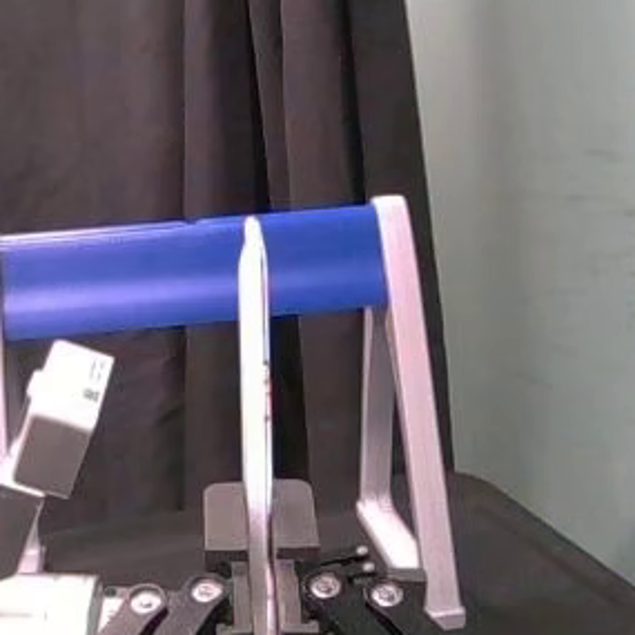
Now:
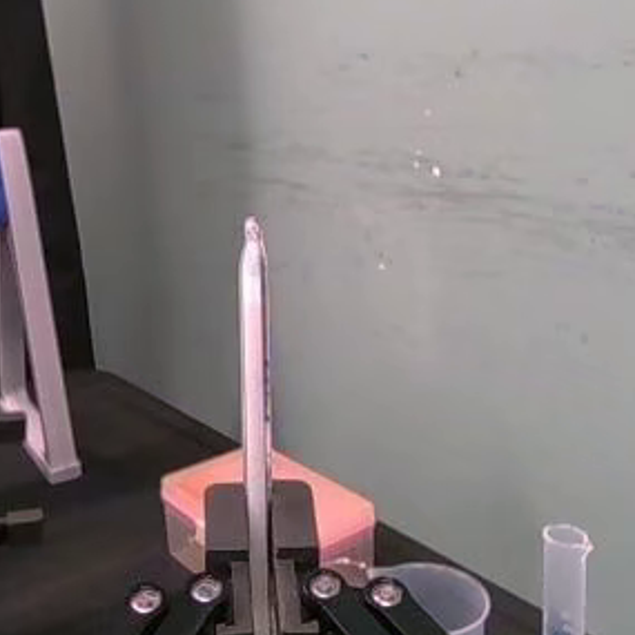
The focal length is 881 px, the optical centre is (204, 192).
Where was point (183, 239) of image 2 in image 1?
[561, 317]
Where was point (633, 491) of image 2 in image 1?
out of view
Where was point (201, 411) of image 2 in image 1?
[575, 521]
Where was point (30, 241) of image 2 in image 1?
[413, 330]
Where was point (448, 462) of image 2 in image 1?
out of view
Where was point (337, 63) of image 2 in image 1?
out of view
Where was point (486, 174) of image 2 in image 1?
out of view
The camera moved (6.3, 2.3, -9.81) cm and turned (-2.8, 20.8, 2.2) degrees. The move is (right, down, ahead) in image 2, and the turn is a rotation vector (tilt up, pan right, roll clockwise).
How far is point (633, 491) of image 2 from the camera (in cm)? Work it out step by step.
Match in image 1: out of view, so can't triangulate
Depth by eye ≈ 73.5 cm
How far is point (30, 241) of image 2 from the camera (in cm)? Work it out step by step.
Match in image 1: (413, 330)
Lens distortion: small
With the camera's turn undone = (413, 330) rotated by (2.8, -20.8, -2.2) degrees = (93, 282)
Parallax in x = 93 − 30 = 63 px
Pixels from centre = 93 − 204 = -111 px
Depth = (focal length × move right − pixels from centre × move ahead) ÷ parallax = (881 × 6.3 − (-111) × (-9.81)) ÷ 63 = (5550.3 − 1088.91) ÷ 63 = 4461.39 ÷ 63 = 70.8 cm
